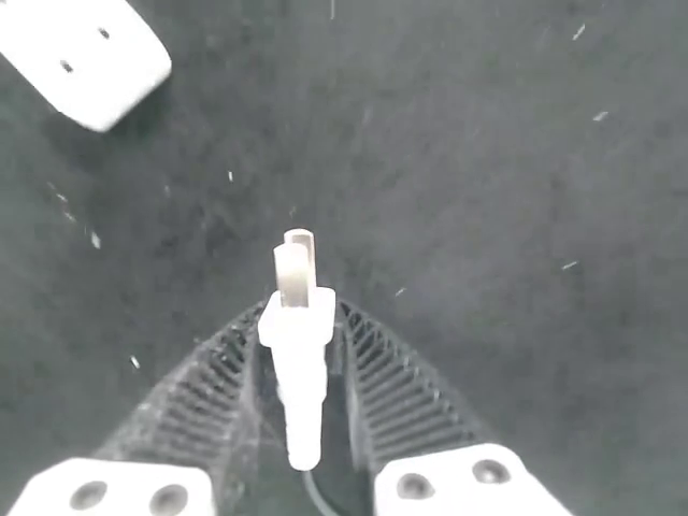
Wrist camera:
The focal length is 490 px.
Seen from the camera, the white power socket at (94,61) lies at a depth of 5 in.
